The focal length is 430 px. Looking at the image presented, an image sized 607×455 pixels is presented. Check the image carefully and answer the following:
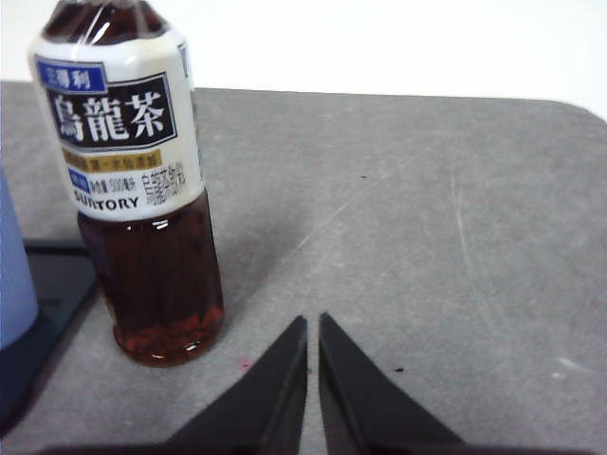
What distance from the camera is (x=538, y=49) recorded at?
24.96 inches

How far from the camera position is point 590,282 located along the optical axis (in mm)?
322

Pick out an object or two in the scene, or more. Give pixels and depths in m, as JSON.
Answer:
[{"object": "dark tea bottle", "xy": [143, 190], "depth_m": 0.180}]

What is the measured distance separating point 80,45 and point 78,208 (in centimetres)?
7.2

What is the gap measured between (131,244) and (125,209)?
0.016m

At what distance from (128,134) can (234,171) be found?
28.6cm

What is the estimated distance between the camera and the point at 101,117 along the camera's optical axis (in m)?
0.160

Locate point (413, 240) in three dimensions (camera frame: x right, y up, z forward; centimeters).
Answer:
(8.7, -1.2, 36.0)

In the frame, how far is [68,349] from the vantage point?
0.253 m

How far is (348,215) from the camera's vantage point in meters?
0.388

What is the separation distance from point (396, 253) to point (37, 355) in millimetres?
251

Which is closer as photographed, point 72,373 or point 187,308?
point 187,308

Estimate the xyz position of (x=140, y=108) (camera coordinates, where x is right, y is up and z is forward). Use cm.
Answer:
(-6.5, 4.5, 16.3)

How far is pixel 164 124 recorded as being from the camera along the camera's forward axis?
17.4cm

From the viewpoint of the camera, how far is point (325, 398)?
0.106 meters

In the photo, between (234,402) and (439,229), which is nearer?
(234,402)

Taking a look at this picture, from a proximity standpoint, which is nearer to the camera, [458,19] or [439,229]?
[439,229]

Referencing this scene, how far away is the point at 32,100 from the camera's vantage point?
59.7 centimetres
